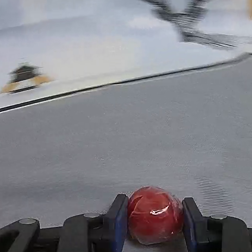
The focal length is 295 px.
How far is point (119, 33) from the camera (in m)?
0.37
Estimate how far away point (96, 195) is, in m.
0.17
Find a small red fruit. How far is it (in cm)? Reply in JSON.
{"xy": [155, 219], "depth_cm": 12.3}
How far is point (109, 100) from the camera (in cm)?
26.9
